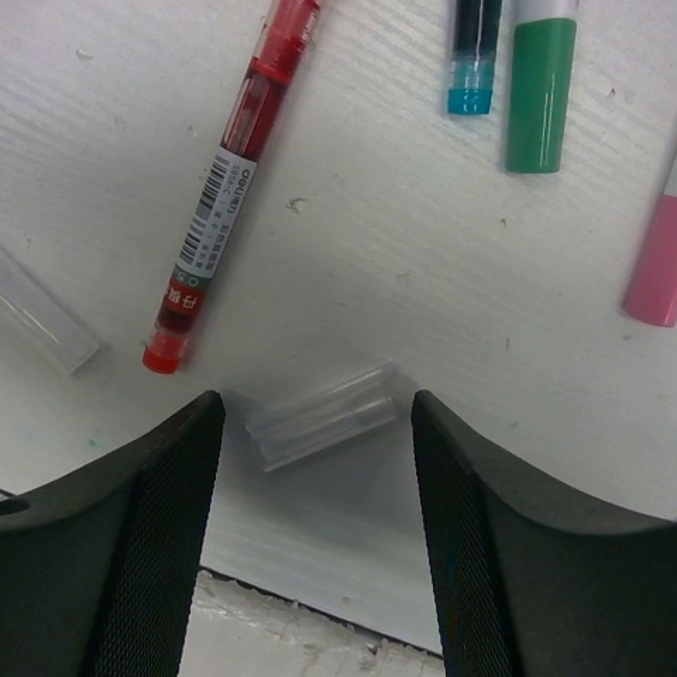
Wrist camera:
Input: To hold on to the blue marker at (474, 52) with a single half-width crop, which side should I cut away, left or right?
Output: left
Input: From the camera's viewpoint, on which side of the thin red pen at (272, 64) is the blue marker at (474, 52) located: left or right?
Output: right
